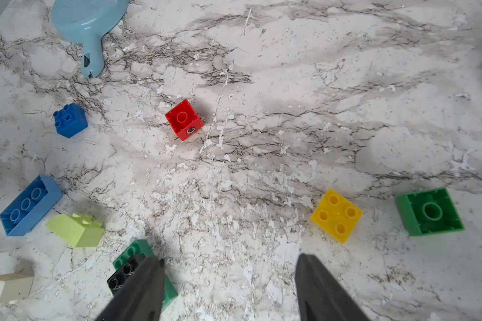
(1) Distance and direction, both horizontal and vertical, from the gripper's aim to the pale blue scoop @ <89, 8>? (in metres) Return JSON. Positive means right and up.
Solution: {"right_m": -0.217, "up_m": 0.087}
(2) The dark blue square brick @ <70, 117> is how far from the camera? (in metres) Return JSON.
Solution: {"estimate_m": 0.312}
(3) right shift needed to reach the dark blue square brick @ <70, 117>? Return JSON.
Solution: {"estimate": false}
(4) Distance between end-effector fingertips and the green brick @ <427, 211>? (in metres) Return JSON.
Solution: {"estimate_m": 0.200}
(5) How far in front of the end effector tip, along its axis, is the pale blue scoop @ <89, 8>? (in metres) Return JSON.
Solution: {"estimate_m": 0.362}
